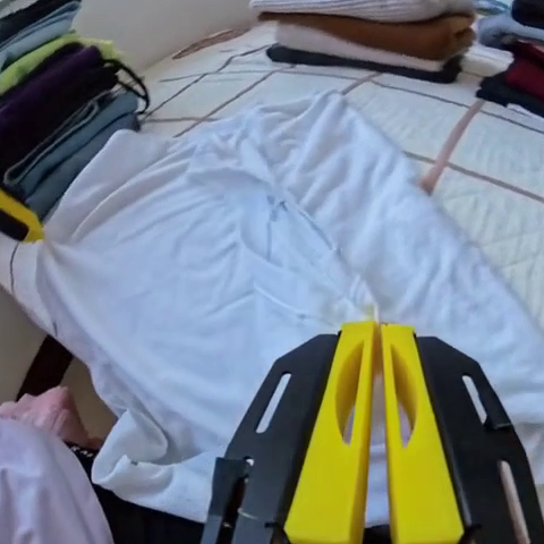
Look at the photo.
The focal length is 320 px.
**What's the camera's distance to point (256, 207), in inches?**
12.2 in

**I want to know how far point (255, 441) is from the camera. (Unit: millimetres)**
74 mm

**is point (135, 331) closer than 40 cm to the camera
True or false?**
true

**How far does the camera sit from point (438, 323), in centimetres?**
19.0 cm

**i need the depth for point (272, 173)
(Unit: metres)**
0.337 m

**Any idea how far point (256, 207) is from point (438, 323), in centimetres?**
19.5 cm

